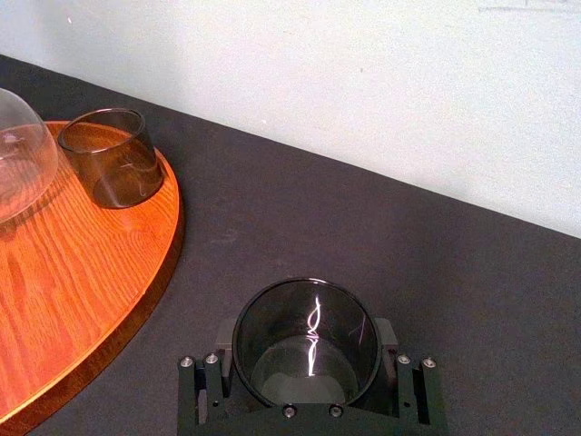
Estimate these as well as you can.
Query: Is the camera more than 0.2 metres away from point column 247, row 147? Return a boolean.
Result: True
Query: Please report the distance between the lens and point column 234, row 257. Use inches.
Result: 10.5 inches.
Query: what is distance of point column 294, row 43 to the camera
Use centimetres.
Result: 31.1 centimetres.
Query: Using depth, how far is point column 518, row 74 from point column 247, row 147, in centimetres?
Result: 24.0 centimetres.
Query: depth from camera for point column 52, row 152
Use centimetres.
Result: 31.1 centimetres.
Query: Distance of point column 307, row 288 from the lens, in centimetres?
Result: 18.4 centimetres.
